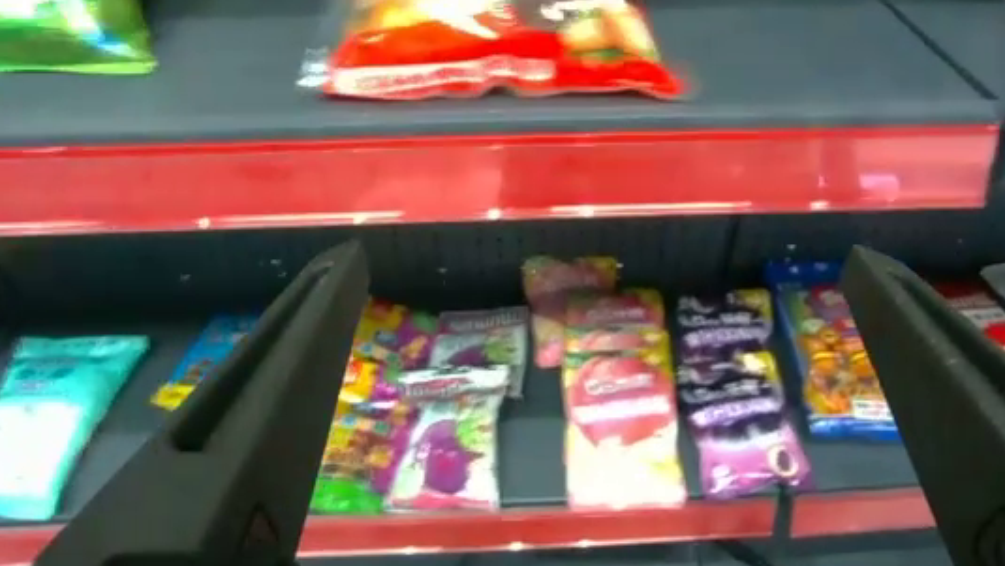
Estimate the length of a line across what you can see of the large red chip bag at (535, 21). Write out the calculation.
Actual span: about 14.9 cm
Edges: (348, 21), (645, 21)
Span in pixels = 645 - 348 = 297 px
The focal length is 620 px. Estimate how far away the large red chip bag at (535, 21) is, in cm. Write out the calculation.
Depth = focal length * actual span / span in pixels = 620 * 14.9 / 297 = 31.1 cm
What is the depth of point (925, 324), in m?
0.104
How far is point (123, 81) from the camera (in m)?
0.329
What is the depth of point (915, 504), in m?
0.601
